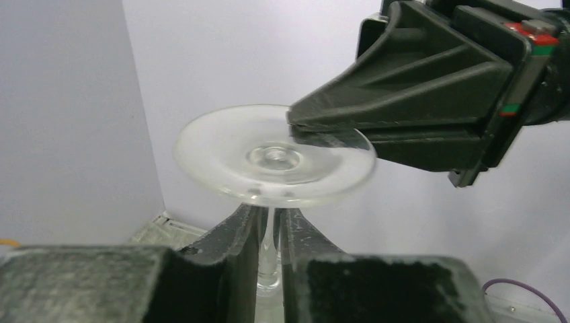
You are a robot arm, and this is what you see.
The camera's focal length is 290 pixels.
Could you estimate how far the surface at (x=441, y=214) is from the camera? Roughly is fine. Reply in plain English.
Relative to the camera, the surface at (x=441, y=214) sits at a depth of 55 centimetres.
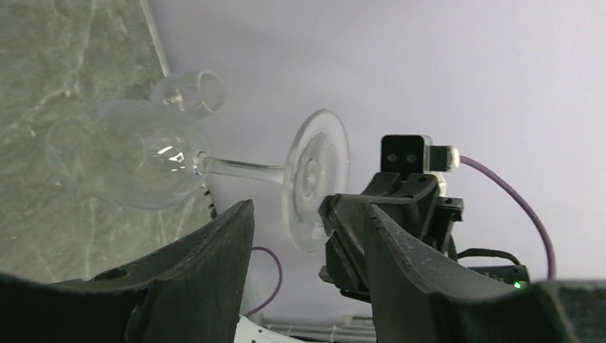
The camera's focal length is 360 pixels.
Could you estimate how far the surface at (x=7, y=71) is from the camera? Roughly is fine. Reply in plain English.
Relative to the camera, the surface at (x=7, y=71) sits at a depth of 43 centimetres.
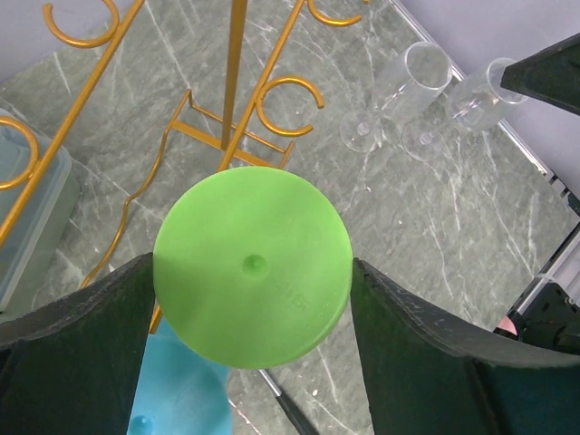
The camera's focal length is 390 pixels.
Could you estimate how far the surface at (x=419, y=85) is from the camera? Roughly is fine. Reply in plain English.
Relative to the camera, the surface at (x=419, y=85) sits at a depth of 42 centimetres.
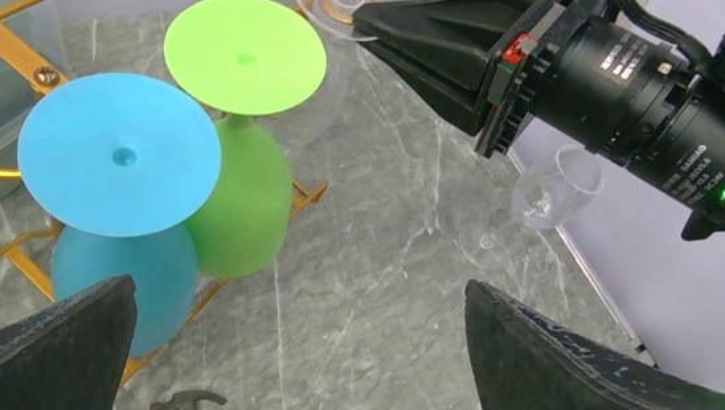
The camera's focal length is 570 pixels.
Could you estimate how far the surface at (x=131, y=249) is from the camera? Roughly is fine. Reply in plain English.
Relative to the camera, the surface at (x=131, y=249) sits at a depth of 27 centimetres.
